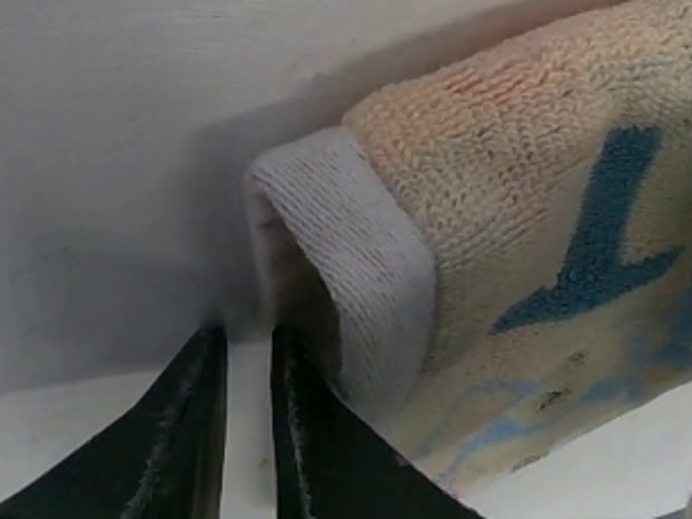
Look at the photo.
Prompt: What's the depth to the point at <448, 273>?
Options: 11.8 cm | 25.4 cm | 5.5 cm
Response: 11.8 cm

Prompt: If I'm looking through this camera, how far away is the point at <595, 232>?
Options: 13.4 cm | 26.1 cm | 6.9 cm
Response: 13.4 cm

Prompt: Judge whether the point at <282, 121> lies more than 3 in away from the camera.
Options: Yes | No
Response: Yes

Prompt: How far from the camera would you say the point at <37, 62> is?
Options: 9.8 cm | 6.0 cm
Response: 9.8 cm

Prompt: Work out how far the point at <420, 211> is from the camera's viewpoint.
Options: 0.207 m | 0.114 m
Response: 0.114 m

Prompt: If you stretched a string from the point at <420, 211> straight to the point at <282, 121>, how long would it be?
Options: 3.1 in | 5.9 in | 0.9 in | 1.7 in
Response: 0.9 in

